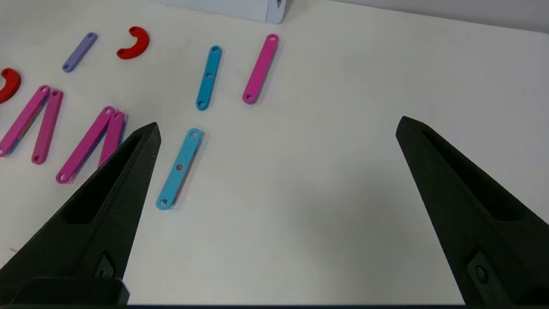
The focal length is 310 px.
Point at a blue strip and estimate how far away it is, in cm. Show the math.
Location: (171, 188)
Edges: (161, 210), (198, 129)
Size in pixels = √((198 − 161)² + (210 − 129)²) = 89 px
Actual size ≈ 11.8 cm
Distance from the camera = focal length × actual size ÷ size in pixels = 310 × 11.8 ÷ 89 = 41.1 cm
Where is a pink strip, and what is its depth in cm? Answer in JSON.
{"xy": [268, 51], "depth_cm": 47.6}
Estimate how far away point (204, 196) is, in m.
0.404
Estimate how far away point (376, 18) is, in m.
0.497
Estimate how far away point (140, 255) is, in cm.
38.1
